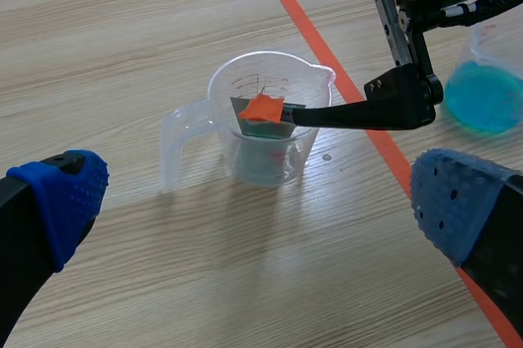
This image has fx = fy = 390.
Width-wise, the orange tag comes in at 24 mm.
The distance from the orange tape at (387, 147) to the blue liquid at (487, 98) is 96 mm.
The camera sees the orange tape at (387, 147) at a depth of 366 mm.
